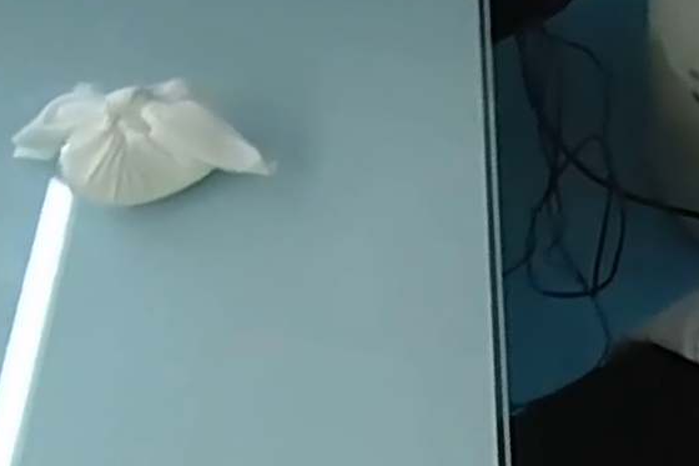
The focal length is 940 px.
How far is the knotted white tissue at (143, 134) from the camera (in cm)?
35.1
